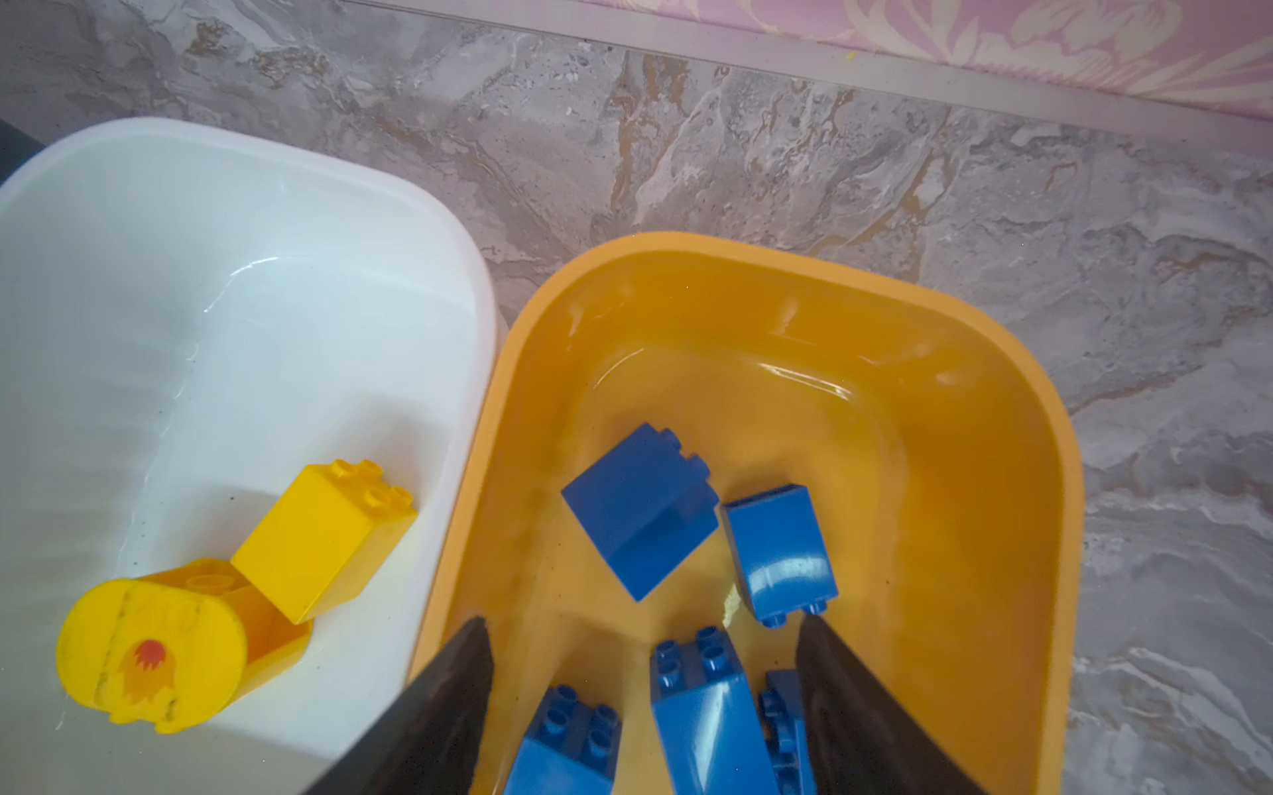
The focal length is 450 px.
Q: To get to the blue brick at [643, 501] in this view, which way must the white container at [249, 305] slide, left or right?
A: right
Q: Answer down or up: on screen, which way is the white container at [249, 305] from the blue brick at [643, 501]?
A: up
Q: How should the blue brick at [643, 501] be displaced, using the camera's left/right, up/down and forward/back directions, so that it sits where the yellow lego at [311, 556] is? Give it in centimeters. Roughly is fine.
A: left 11, down 2, back 0
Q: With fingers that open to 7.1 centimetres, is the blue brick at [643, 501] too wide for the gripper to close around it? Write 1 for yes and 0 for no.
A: 0
